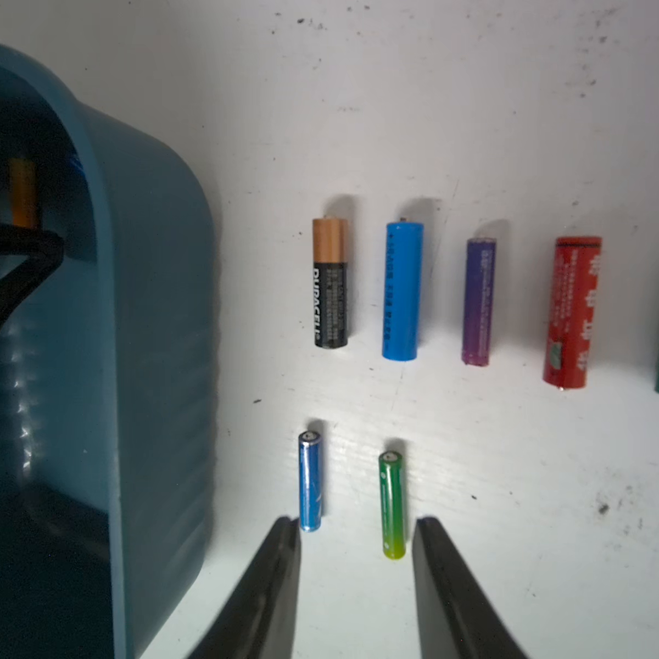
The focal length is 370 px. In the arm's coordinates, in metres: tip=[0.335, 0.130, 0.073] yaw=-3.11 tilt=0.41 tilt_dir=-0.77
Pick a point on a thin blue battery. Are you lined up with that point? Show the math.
Thin blue battery: at (310, 481)
Where the gripper would land: (394, 427)
Error right in the image ≈ -0.036 m
Error up in the image ≈ -0.027 m
Image right, in the arm's axes = (cos(yaw), sin(yaw)) = (cos(-3.11), sin(-3.11)) = (-1.000, -0.032)
Image up, in the arm's axes = (-sin(yaw), cos(yaw)) = (0.032, -1.000)
Move = error right × image right + error up × image up = -0.036 × (-1.000, -0.032) + (-0.027) × (0.032, -1.000) = (0.035, 0.028) m
Goal = tip + move = (0.335, 0.130) + (0.035, 0.028) = (0.370, 0.158) m
Distance to move = √(0.035² + 0.028²) = 0.045 m
Lined up (within 0.02 m)? 0.045 ≥ 0.02, so no
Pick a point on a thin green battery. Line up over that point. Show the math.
Thin green battery: at (392, 503)
Where the gripper would land: (394, 427)
Error right in the image ≈ 0.002 m
Error up in the image ≈ -0.029 m
Image right, in the arm's axes = (cos(yaw), sin(yaw)) = (cos(-3.11), sin(-3.11)) = (-1.000, -0.032)
Image up, in the arm's axes = (-sin(yaw), cos(yaw)) = (0.032, -1.000)
Move = error right × image right + error up × image up = 0.002 × (-1.000, -0.032) + (-0.029) × (0.032, -1.000) = (-0.003, 0.029) m
Goal = tip + move = (0.335, 0.130) + (-0.003, 0.029) = (0.332, 0.159) m
Distance to move = √((-0.003)² + 0.029²) = 0.029 m
Lined up to begin with (within 0.02 m)? 0.029 ≥ 0.02, so no
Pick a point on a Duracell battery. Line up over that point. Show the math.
Duracell battery: at (329, 283)
Where the gripper would land: (394, 427)
Error right in the image ≈ -0.024 m
Error up in the image ≈ 0.057 m
Image right, in the arm's axes = (cos(yaw), sin(yaw)) = (cos(-3.11), sin(-3.11)) = (-1.000, -0.032)
Image up, in the arm's axes = (-sin(yaw), cos(yaw)) = (0.032, -1.000)
Move = error right × image right + error up × image up = -0.024 × (-1.000, -0.032) + 0.057 × (0.032, -1.000) = (0.026, -0.056) m
Goal = tip + move = (0.335, 0.130) + (0.026, -0.056) = (0.361, 0.074) m
Distance to move = √(0.026² + (-0.056)²) = 0.062 m
Lined up to begin with (within 0.02 m)? 0.062 ≥ 0.02, so no
